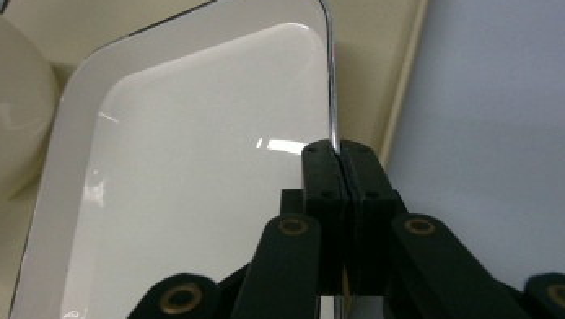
Checking: how far is the spot at pixel (225,5) from my camera right now? Use cm.
roughly 15.8 centimetres

Along the viewing direction, how far away is the spot at pixel (443,308)? Use cm.
roughly 5.0 centimetres

Is the spot at pixel (487,56) in excess of 8 centimetres from the lens?
yes

whats closer to the camera the spot at pixel (538,109) or the spot at pixel (8,93)
the spot at pixel (538,109)

What is the depth value of the spot at pixel (297,121)? Use cm.
roughly 14.2 centimetres

The spot at pixel (8,93) and the spot at pixel (33,308): distance? Use cm.
roughly 10.2 centimetres

